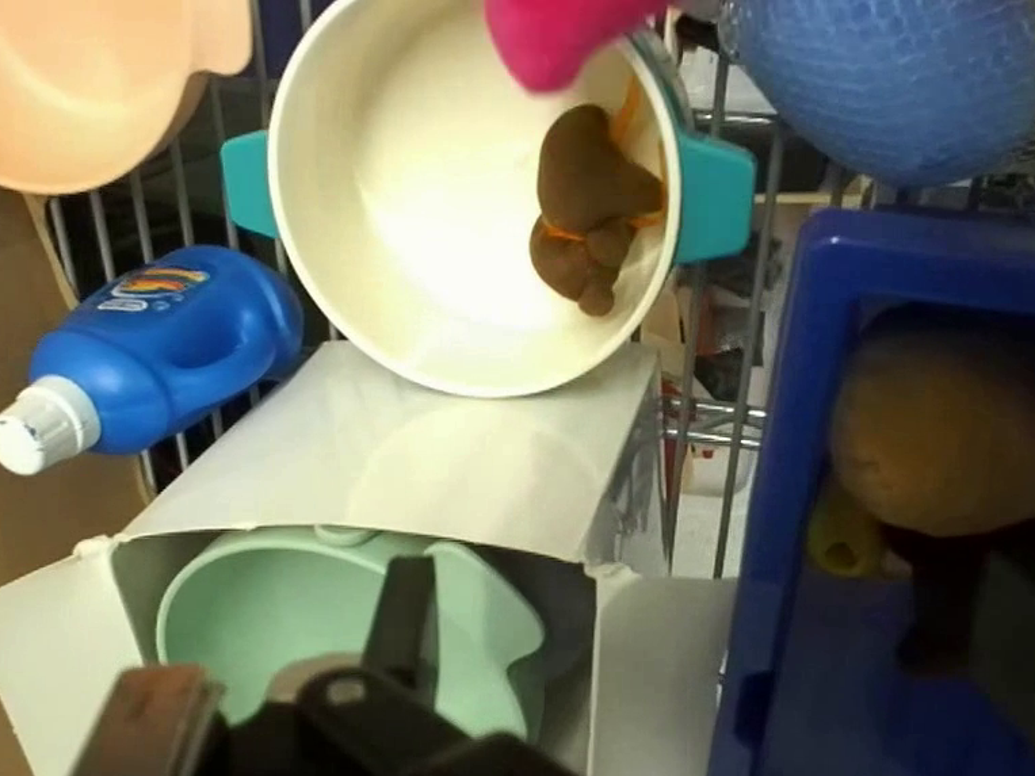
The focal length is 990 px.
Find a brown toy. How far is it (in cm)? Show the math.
Position in the image: (598, 191)
Endpoints: (586, 314), (609, 117)
Apparent size = √((609 - 586)² + (314 - 117)²) = 198 px
Physical size ≈ 5.9 cm
Depth = focal length × physical size / apparent size = 990 × 5.9 / 198 = 29.5 cm
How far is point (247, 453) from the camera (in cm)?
31.6
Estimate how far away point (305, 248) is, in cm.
31.8
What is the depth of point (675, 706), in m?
0.265
